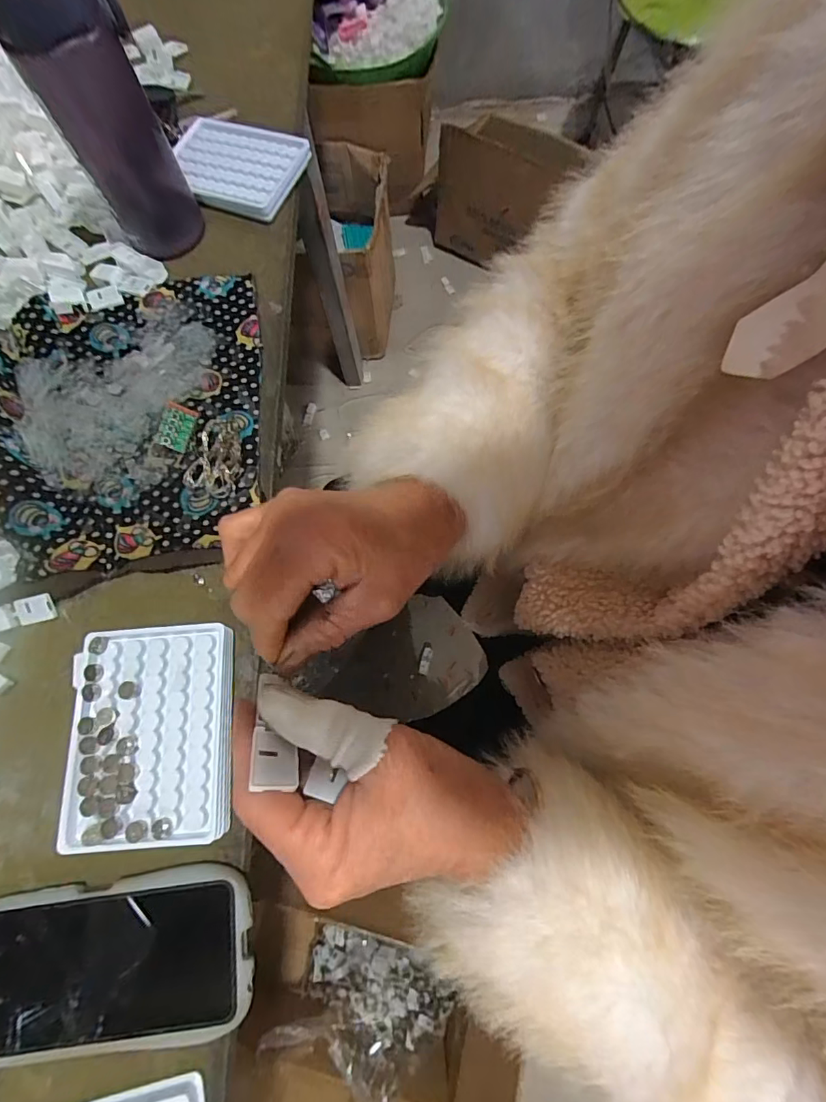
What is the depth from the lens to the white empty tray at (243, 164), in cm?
46.9
